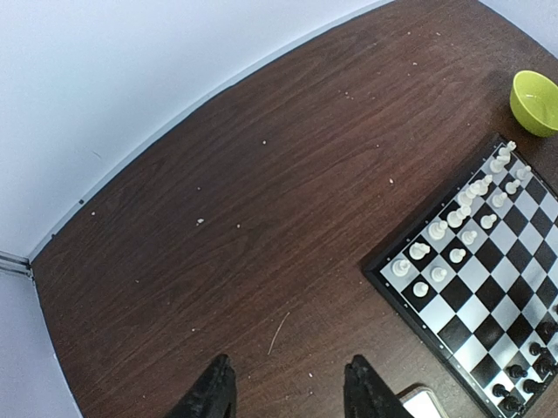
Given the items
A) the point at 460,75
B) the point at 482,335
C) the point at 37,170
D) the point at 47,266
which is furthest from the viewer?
the point at 47,266

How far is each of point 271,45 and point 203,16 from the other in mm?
145

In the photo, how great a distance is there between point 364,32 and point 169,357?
60.2 centimetres

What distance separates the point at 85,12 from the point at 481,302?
58.0cm

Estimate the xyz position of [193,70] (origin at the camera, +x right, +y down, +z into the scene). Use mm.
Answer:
(-148, -233, 413)

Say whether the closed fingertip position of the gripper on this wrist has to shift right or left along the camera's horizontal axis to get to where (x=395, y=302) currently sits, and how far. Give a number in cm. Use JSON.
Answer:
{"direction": "right", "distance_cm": 11.6}

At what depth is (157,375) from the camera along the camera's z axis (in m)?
0.324

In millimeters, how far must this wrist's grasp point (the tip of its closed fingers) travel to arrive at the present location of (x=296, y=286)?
242

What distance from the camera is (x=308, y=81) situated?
16.75 inches

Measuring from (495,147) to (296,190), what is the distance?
0.281 m

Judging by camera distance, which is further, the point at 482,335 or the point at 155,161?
the point at 155,161

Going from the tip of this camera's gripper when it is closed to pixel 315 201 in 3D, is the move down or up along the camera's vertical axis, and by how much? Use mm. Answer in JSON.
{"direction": "up", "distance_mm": 72}

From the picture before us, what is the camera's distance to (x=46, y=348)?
375 mm

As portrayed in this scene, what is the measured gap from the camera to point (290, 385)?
0.977 ft

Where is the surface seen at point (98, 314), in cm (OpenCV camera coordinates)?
(-28.5, 14.8, 36.5)

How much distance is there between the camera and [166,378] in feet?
1.053

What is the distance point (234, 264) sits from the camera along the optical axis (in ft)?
1.162

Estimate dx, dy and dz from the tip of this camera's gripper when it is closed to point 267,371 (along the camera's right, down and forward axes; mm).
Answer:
(-24, 125, 214)

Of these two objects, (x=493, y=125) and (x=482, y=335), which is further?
(x=493, y=125)

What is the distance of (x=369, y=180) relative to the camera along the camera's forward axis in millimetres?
357

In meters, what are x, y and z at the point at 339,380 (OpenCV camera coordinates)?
(0.059, 0.182, 0.291)

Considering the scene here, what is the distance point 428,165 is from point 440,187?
0.033m

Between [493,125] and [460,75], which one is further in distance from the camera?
[460,75]

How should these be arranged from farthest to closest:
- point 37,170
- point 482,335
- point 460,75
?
point 460,75 → point 37,170 → point 482,335

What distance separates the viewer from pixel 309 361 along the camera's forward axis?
0.303 metres

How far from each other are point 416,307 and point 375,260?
7.0 centimetres

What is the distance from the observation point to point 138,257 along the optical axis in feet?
1.251
